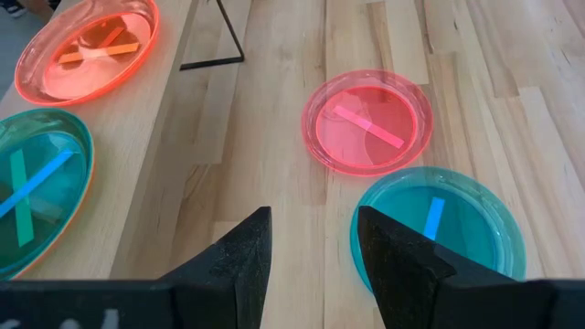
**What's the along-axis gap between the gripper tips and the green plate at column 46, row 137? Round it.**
16 cm.

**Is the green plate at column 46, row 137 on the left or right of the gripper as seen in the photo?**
Left.

